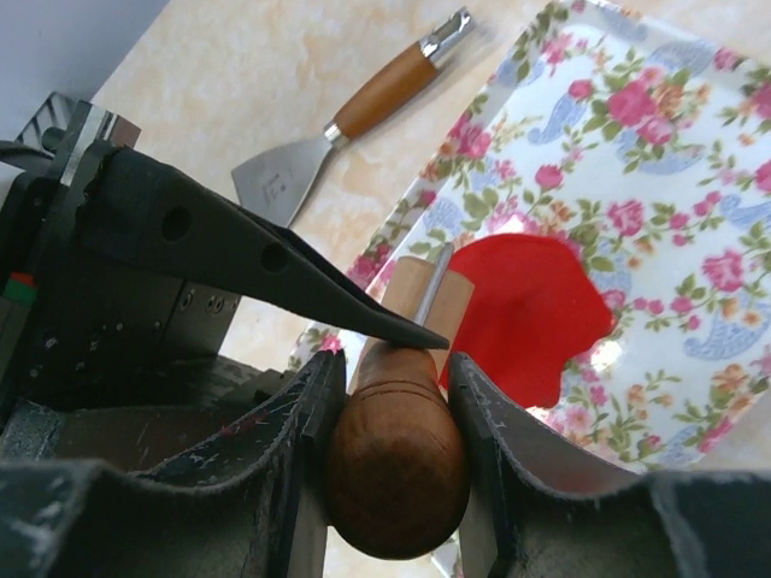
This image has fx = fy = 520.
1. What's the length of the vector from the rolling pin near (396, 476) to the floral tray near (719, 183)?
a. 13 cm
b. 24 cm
b
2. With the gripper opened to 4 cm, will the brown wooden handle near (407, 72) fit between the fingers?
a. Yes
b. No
a
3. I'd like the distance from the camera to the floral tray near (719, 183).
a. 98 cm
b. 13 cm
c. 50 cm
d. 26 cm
d
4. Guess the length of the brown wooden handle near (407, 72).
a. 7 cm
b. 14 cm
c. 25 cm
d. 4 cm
a
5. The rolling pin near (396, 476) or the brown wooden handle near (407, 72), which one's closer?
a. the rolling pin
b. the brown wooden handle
a
